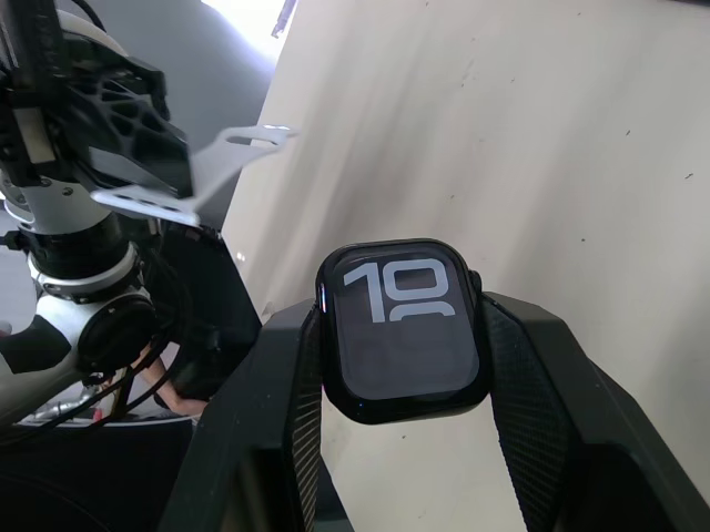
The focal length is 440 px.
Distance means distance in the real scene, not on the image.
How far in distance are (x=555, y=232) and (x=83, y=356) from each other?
0.322 m

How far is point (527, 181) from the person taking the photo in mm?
172

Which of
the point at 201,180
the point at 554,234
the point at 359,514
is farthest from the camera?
the point at 359,514

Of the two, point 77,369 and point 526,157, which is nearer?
point 526,157

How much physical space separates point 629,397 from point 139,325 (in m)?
0.341

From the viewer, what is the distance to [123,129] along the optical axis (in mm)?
120

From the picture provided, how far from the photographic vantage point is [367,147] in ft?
1.008

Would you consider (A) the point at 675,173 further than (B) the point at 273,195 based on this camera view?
No

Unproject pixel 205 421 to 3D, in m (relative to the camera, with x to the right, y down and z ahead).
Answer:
(-0.021, 0.023, 0.062)

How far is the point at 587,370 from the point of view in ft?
0.215

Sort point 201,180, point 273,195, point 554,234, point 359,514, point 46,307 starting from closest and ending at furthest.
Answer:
point 201,180 → point 554,234 → point 359,514 → point 46,307 → point 273,195

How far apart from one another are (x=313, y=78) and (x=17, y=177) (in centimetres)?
37.4

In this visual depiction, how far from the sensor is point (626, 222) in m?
0.133

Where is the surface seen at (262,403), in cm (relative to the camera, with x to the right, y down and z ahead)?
(-1.3, 2.1, 6.3)

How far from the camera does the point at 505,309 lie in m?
0.086

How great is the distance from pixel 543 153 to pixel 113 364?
1.073ft

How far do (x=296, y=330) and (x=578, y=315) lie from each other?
0.326ft

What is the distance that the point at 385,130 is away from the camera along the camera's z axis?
29.2 centimetres

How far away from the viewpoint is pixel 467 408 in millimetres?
85

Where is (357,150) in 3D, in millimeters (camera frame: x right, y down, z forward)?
(2, -83, 321)

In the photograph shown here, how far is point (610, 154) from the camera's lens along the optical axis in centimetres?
14.4

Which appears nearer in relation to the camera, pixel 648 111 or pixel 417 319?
pixel 417 319

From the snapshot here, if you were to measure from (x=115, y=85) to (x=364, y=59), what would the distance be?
0.858 ft
